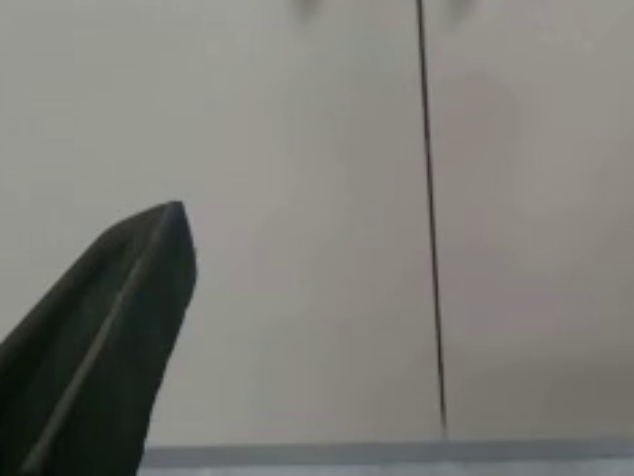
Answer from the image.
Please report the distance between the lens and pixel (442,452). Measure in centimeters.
79.3 centimeters.
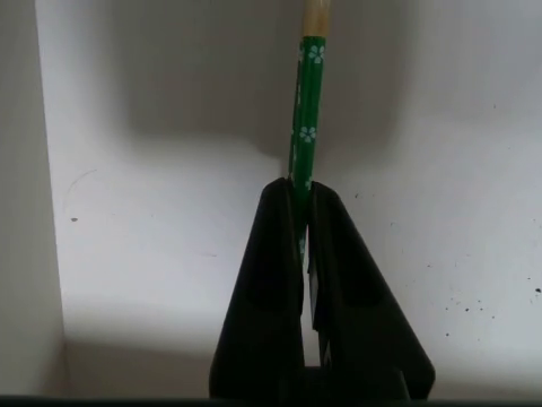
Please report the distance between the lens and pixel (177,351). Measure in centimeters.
19.6 centimeters.
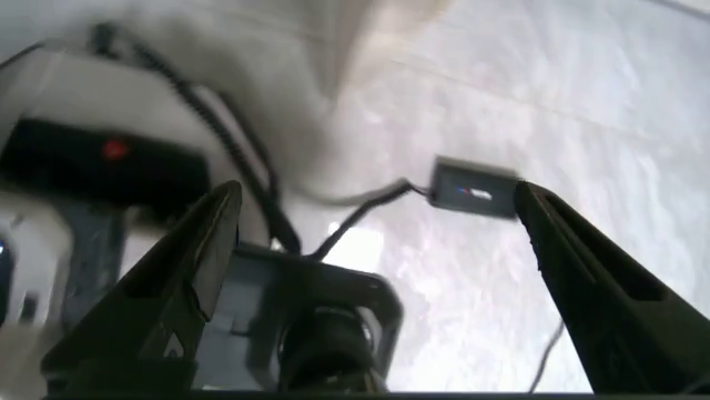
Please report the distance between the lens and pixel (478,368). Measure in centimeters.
94.2 centimeters.
